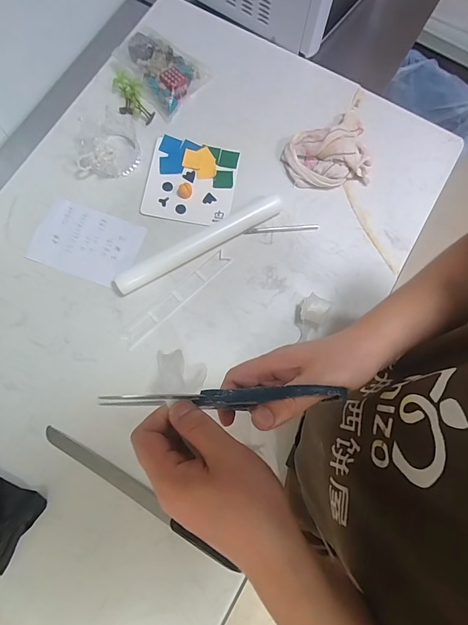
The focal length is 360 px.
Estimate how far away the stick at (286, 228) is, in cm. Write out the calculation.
Edge pixels: (244, 232), (319, 227)
True size ≈ 14.0 cm
Apparent size = sqrt((319 - 244)^2 + (232 - 227)^2) = 75 px
Depth = focal length * true size / apparent size = 360 * 14.0 / 75 = 67.2 cm
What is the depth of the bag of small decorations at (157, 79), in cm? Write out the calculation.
Edge pixels: (128, 37), (189, 96)
True size ≈ 17.0 cm
Apparent size = sqrt((189 - 128)^2 + (96 - 37)^2) = 85 px
Depth = focal length * true size / apparent size = 360 * 17.0 / 85 = 72.0 cm
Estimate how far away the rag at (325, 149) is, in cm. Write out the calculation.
Edge pixels: (280, 158), (370, 158)
True size ≈ 17.2 cm
Apparent size = 370 - 280 = 90 px
Depth = focal length * true size / apparent size = 360 * 17.2 / 90 = 68.8 cm
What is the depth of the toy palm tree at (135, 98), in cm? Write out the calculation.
Edge pixels: (121, 70), (147, 125)
True size ≈ 12.0 cm
Apparent size = sqrt((147 - 121)^2 + (125 - 70)^2) = 61 px
Depth = focal length * true size / apparent size = 360 * 12.0 / 61 = 70.8 cm
